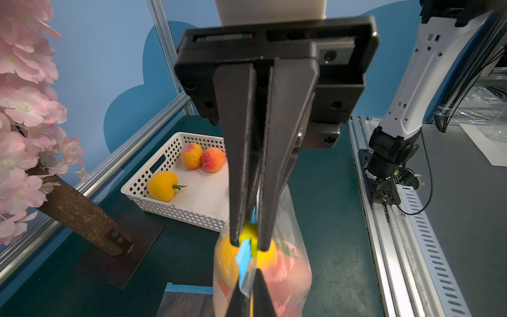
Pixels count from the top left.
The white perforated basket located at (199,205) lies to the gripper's left.
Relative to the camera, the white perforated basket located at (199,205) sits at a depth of 0.464 m.
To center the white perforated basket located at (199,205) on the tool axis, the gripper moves 0.131 m left and 0.196 m down.
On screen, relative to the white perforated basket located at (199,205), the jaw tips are lower.
